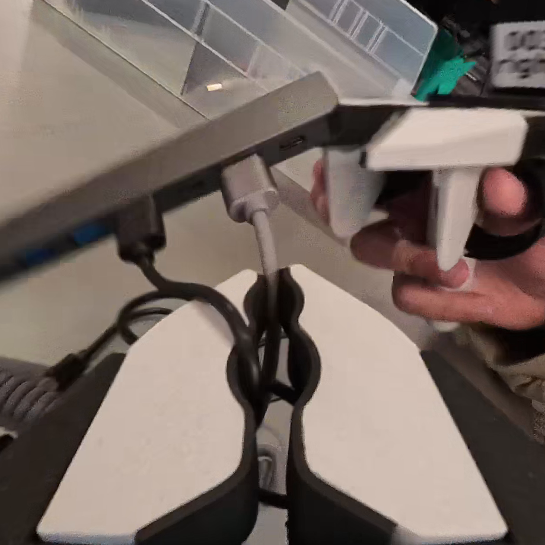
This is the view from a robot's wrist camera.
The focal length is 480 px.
Input: Distance of the slim dark-grey metal USB hub at 154,166 from the lens? [cm]
Output: Roughly 13.2 centimeters.
Input: Let me know whether the spot at 251,469 is farther from the camera than 3 centimeters. Reply YES or NO.
Output: YES.
Input: farther from camera: the spot at 63,404 than the spot at 190,34? Reply YES or NO.
Output: NO.
